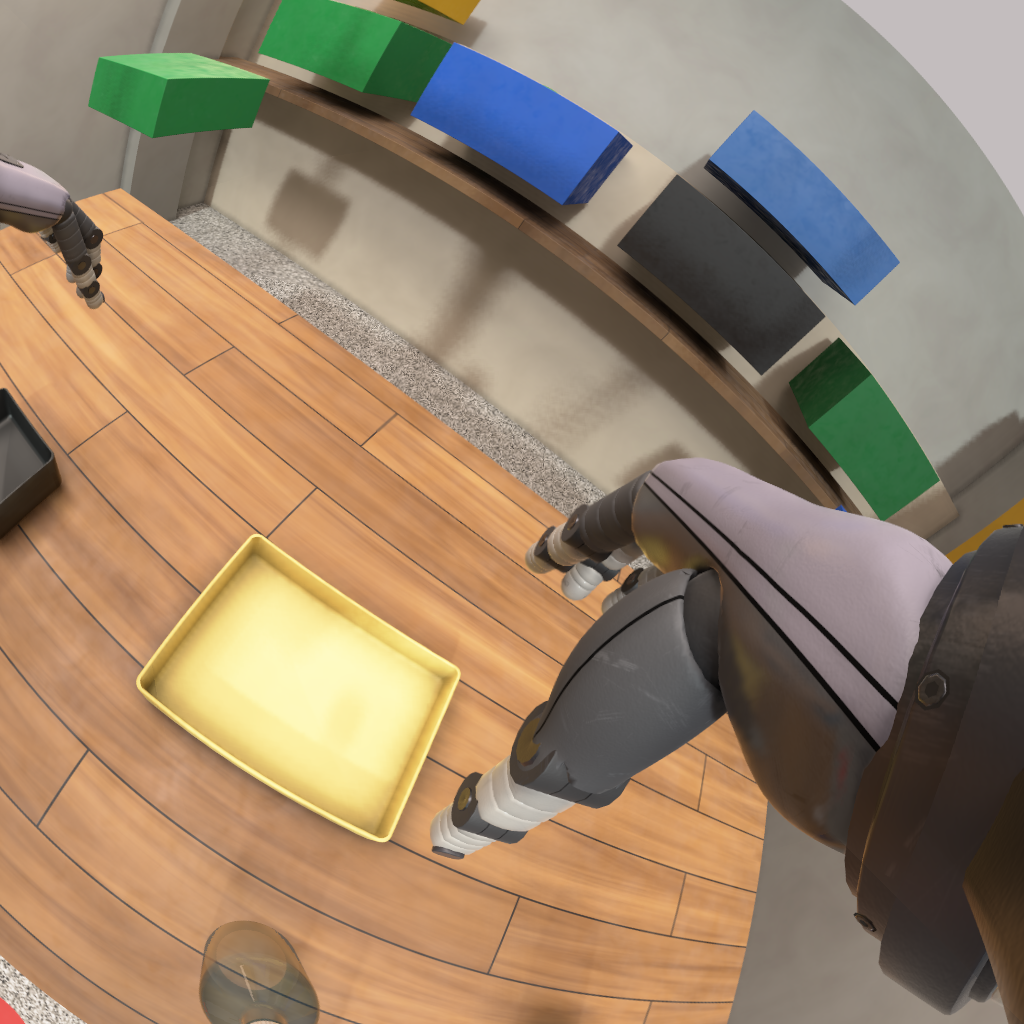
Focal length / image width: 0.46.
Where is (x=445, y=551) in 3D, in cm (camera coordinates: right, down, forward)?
(-8.6, 5.1, 60.7)

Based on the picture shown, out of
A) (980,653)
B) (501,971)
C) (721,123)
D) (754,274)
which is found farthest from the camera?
(721,123)

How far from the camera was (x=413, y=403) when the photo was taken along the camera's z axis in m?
0.729

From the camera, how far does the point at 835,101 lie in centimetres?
103.4

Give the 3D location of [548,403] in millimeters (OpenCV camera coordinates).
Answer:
(175, -520, 2222)

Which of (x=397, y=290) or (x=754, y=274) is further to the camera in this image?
(x=397, y=290)

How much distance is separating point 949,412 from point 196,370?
9.145 ft

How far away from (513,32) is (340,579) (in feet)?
7.376

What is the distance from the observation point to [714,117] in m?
1.289

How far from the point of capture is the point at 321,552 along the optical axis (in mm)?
509

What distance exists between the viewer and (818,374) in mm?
1492

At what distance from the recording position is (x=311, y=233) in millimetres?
2011

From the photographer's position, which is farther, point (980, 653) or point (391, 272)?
point (391, 272)

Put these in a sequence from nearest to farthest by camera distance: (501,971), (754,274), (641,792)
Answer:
1. (501,971)
2. (641,792)
3. (754,274)

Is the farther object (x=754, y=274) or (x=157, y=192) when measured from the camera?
(x=157, y=192)

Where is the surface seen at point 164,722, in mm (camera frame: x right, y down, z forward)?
(-315, 191, 318)

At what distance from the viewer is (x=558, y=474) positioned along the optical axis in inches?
90.68

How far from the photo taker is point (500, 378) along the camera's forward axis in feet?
7.297

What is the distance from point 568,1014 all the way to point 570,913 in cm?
13.9

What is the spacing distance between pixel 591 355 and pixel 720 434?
692mm

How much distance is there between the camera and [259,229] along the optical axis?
2.066 metres

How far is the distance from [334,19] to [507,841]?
2.099 m

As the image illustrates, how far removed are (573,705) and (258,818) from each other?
0.413 m
